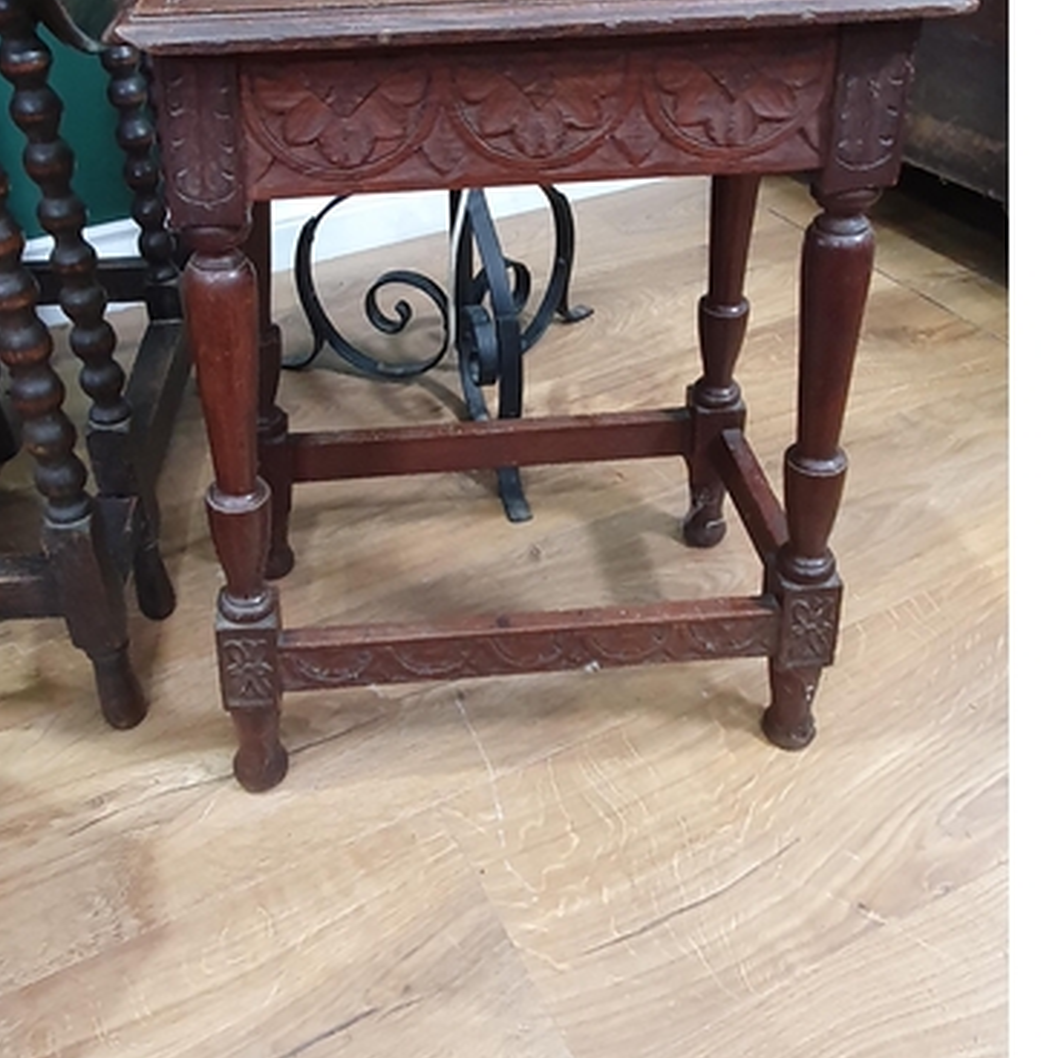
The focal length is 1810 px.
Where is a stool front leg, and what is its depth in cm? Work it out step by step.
Location: (820, 456)
Opposite edges: (791, 745), (848, 191)
Size in pixels = √((848 - 791)² + (745 - 191)²) = 557 px
True size ≈ 35.9 cm
Depth = focal length · true size / size in pixels = 1810 · 35.9 / 557 = 116.7 cm
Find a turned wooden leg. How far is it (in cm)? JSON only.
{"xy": [27, 356], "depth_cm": 116.8}
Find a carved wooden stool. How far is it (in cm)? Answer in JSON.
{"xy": [531, 105], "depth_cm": 102.9}
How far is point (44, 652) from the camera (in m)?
1.376
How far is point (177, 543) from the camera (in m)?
1.493
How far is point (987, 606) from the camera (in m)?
1.400
